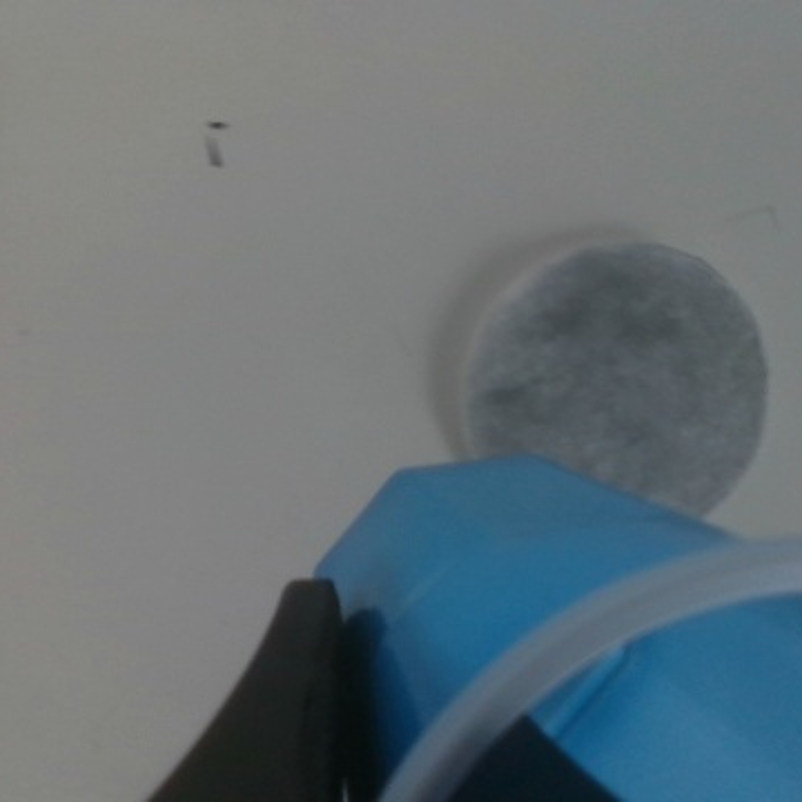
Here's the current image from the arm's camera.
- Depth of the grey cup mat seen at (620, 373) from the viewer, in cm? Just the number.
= 29
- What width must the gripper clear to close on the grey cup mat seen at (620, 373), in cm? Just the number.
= 9
